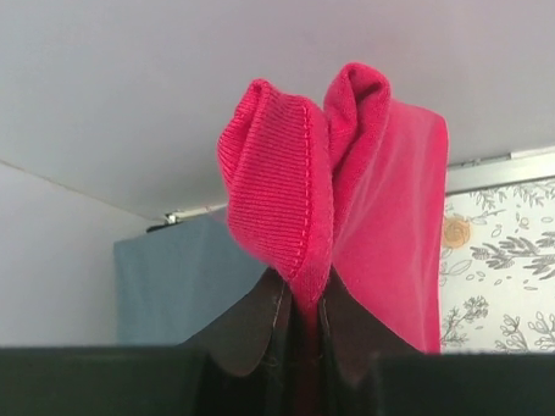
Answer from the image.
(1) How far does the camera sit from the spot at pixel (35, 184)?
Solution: Around 448 millimetres.
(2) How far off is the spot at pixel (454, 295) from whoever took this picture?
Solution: Estimated at 383 millimetres.
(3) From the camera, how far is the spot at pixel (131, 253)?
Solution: The camera is 470 millimetres from the spot at pixel (131, 253).
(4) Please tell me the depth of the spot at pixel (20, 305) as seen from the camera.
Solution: Somewhere near 421 millimetres.
